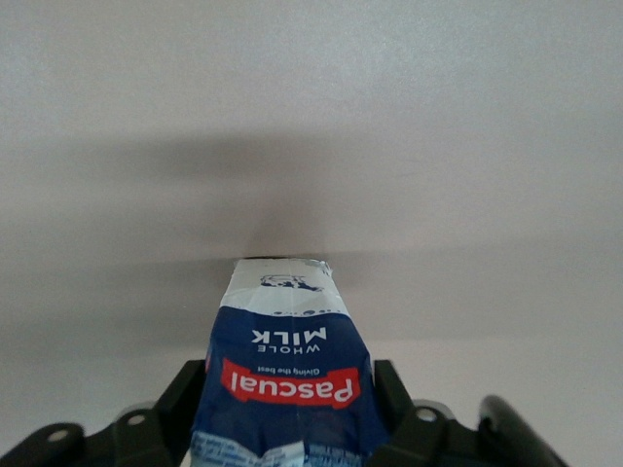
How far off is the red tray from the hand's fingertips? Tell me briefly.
I can't see the red tray here.
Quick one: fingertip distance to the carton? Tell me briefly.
The gap from the gripper tips to the carton is around 4.0 cm.
